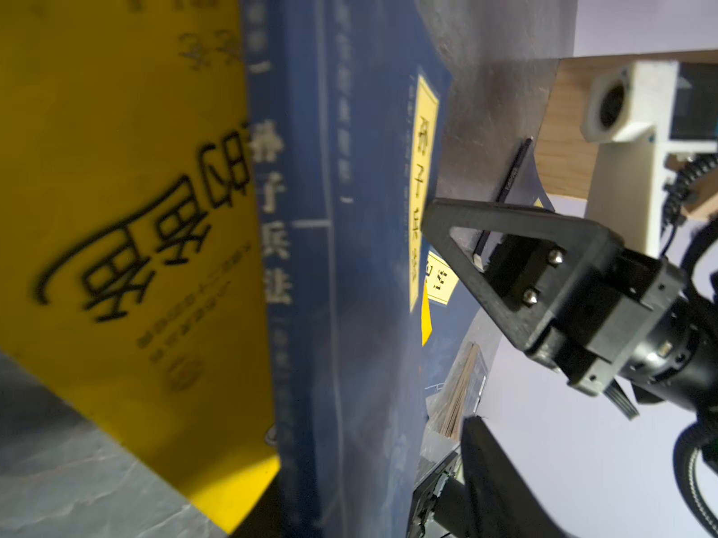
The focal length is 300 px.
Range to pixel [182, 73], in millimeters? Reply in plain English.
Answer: The estimated depth of pixel [182, 73] from the camera is 71mm.
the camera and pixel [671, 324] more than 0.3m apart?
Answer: No.
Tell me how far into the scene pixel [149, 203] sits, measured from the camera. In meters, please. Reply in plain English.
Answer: The estimated depth of pixel [149, 203] from the camera is 0.073m.
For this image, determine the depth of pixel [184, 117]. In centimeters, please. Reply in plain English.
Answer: Pixel [184, 117] lies at roughly 7.3cm from the camera.
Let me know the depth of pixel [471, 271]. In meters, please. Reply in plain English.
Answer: In this image, the depth of pixel [471, 271] is roughly 0.147m.
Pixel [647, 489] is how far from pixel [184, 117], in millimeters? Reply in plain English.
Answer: Measured in 3D, the distance from pixel [184, 117] to pixel [647, 489] is 907mm.
